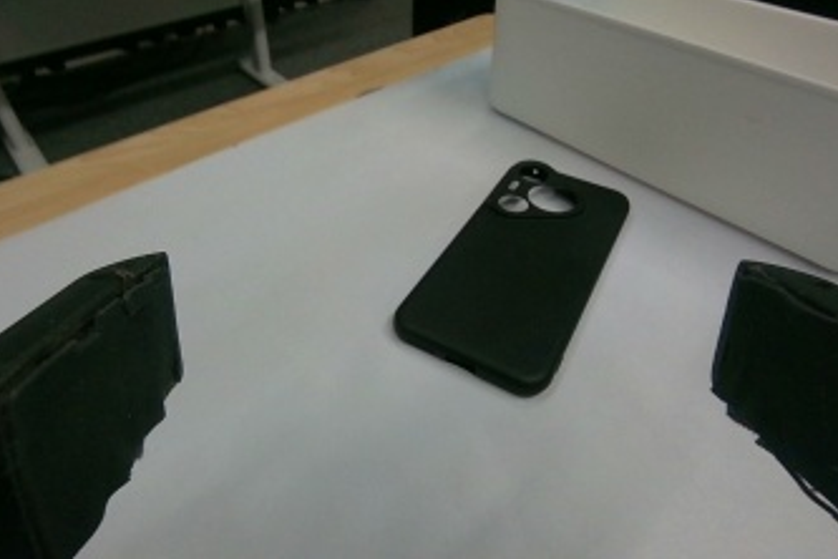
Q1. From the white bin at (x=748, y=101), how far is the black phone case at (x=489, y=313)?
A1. I'd say 7 in.

